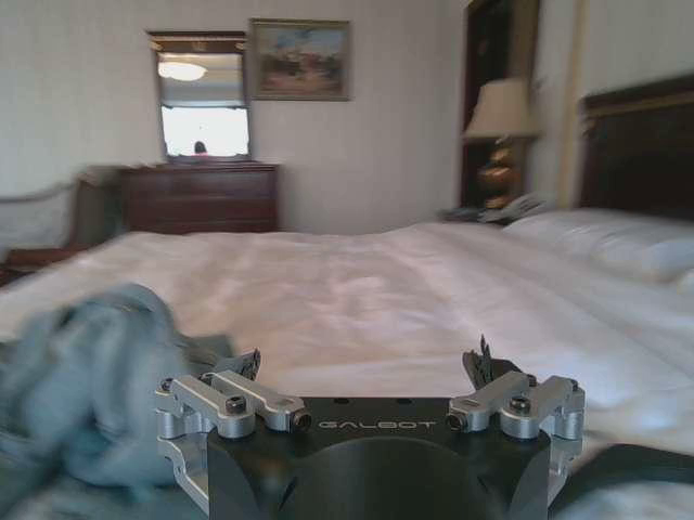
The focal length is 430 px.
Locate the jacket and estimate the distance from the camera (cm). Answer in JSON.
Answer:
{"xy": [97, 380], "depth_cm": 36.7}

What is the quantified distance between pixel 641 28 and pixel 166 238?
6.795 feet

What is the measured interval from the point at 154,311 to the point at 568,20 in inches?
101.10

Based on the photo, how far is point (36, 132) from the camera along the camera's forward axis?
10.931 feet

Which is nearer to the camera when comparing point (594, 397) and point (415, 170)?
point (594, 397)

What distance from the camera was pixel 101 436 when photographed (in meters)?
0.382

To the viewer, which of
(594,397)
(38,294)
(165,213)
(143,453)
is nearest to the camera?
(143,453)

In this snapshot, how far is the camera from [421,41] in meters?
3.479

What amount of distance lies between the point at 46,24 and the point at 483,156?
3.561m

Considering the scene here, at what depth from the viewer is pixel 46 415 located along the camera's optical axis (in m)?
0.380

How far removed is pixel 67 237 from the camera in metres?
2.828

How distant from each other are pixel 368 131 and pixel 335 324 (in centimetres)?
306.0

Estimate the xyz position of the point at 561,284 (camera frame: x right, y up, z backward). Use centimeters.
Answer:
(42.4, -4.2, -81.8)

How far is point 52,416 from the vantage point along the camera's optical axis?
0.380 m

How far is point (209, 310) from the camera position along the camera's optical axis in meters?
0.861

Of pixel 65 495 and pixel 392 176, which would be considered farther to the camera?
pixel 392 176

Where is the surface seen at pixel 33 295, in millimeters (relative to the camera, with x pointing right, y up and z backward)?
(-718, -76, -975)

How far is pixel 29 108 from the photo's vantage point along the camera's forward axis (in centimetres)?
328.6
